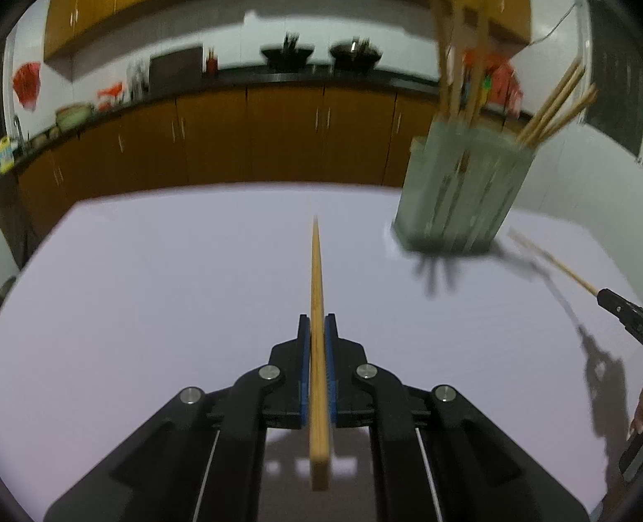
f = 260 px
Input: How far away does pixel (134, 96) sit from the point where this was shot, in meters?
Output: 1.166m.
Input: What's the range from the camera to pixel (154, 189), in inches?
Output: 49.6in.
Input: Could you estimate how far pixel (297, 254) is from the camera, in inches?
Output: 10.0in.
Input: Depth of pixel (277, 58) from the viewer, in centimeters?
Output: 105.8cm.
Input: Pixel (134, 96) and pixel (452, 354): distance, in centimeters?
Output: 215.0cm.
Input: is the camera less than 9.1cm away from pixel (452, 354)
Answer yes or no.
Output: No.
